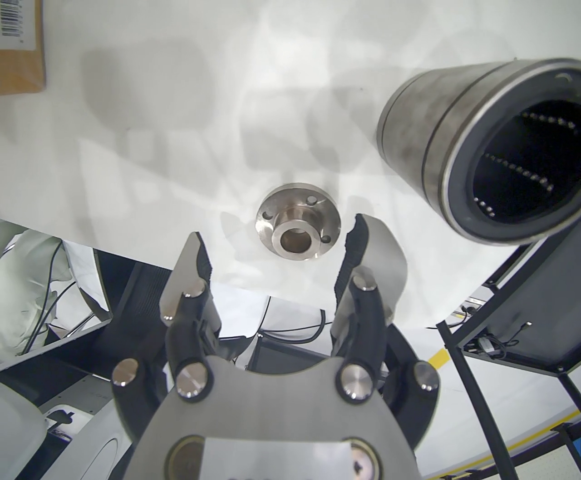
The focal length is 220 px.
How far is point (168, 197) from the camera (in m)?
0.151
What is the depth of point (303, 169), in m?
0.127
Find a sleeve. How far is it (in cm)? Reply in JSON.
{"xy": [454, 137], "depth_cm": 5.0}
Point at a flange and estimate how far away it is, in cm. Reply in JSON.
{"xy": [297, 222], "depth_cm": 12.4}
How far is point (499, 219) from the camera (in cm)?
6.1
